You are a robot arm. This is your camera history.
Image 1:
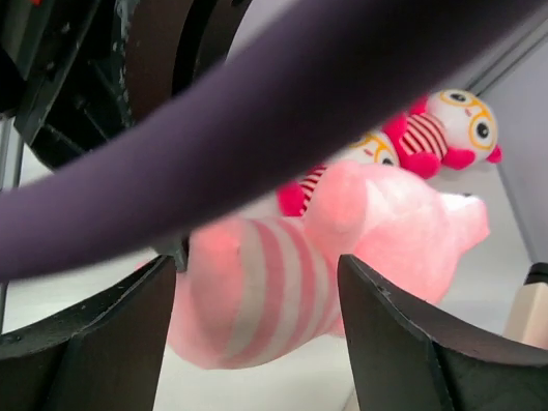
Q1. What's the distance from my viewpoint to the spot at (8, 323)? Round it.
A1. The distance between the lens and the spot at (8, 323) is 0.40 m.

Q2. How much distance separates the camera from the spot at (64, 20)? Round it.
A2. The spot at (64, 20) has a depth from the camera of 0.09 m.

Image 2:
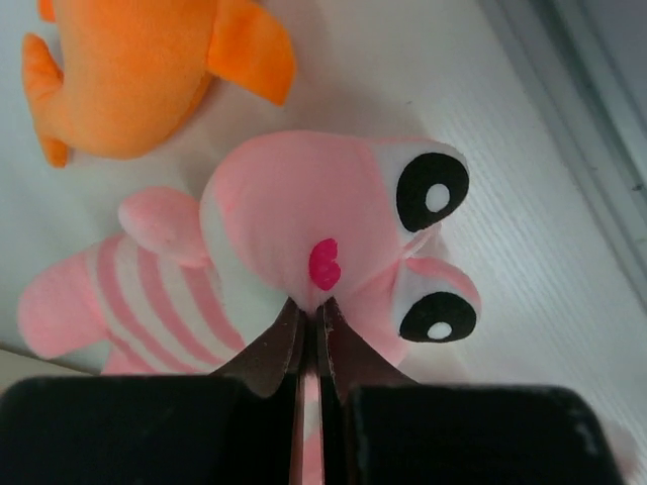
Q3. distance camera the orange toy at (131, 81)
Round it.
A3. In this image, the depth of the orange toy at (131, 81) is roughly 0.16 m.

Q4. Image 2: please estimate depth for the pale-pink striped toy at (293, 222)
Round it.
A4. Along the camera's viewing axis, the pale-pink striped toy at (293, 222) is 0.13 m out.

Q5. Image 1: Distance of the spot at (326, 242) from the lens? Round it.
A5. The distance from the camera to the spot at (326, 242) is 0.18 m.

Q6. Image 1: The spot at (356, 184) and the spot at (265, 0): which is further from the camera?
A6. Of the spot at (356, 184) and the spot at (265, 0), the one farther from the camera is the spot at (265, 0).

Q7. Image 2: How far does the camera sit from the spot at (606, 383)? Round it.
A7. The z-distance from the camera to the spot at (606, 383) is 0.21 m.

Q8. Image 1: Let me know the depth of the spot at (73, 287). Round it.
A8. The z-distance from the camera to the spot at (73, 287) is 0.43 m.

